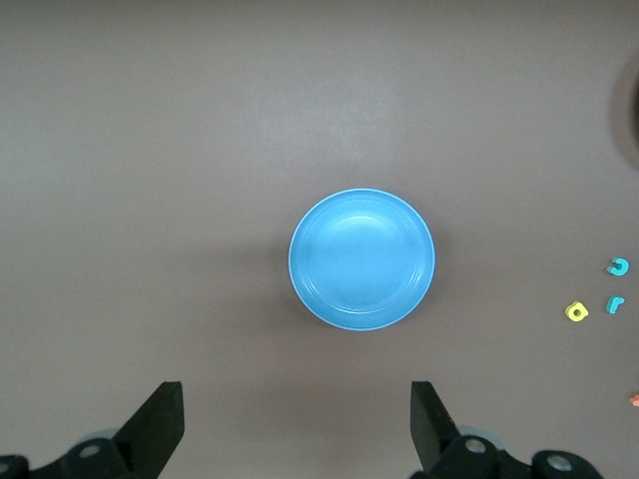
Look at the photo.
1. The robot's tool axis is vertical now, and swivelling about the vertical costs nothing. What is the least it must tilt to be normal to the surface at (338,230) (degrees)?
1
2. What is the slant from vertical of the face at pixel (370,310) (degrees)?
58
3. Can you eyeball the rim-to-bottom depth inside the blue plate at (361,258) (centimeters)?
2
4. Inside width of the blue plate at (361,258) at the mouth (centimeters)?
18
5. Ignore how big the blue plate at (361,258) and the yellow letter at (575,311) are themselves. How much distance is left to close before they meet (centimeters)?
21
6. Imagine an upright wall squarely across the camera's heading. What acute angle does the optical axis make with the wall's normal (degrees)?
81
